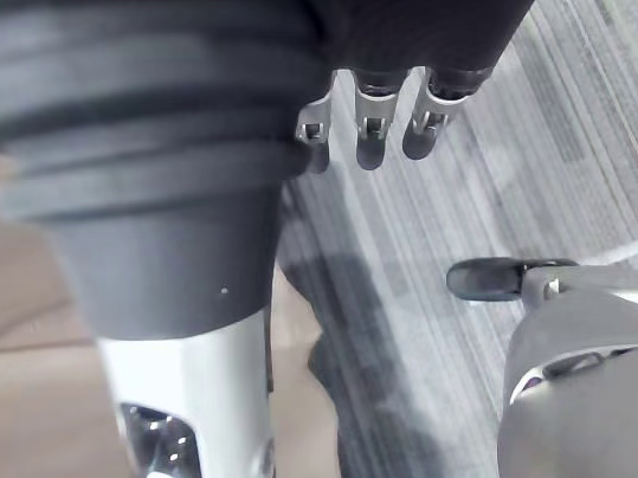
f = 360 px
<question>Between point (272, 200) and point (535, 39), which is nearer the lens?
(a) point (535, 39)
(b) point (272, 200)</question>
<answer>b</answer>
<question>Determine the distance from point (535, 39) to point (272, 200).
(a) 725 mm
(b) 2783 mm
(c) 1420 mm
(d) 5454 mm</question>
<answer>a</answer>
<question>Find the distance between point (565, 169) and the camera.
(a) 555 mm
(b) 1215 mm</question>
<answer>a</answer>
